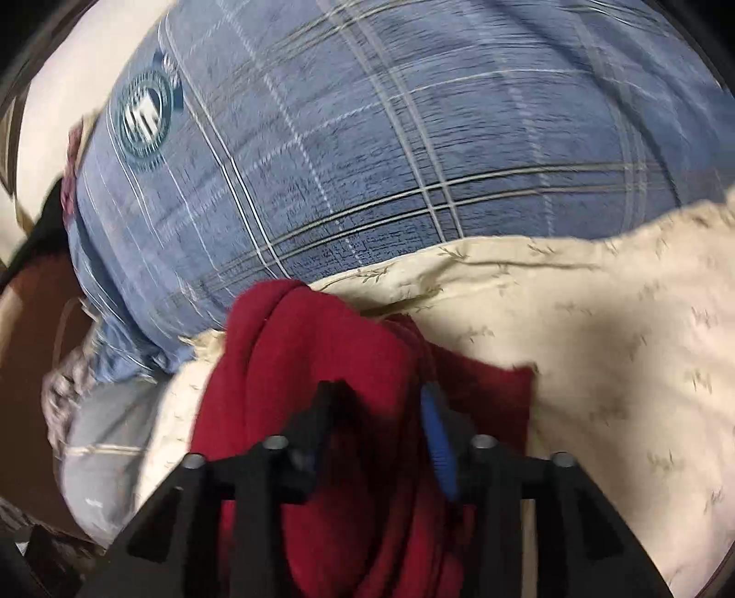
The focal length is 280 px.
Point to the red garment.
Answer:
(322, 368)

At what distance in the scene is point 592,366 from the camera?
0.119 metres

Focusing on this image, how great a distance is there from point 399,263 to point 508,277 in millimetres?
81

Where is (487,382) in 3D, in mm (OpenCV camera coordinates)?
(65, 38, 145)

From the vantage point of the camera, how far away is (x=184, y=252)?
261mm

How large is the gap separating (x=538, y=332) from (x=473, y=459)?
11.4 cm

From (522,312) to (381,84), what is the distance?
0.174 meters

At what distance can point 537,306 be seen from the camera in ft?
0.529

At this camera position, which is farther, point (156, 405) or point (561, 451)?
point (156, 405)

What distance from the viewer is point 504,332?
0.164 metres

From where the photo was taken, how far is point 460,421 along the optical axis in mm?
86

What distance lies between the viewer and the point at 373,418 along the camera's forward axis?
10.7 centimetres

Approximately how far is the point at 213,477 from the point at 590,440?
0.523ft

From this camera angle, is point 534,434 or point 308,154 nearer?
point 534,434

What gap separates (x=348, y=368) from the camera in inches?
4.77

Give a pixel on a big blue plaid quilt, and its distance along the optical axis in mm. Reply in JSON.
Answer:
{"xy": [414, 161], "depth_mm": 162}

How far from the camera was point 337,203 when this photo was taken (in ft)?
0.633

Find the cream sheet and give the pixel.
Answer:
(620, 350)

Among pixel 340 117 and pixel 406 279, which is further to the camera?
pixel 406 279

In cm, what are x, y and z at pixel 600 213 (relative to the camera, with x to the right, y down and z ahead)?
(15.7, -6.8, 13.8)
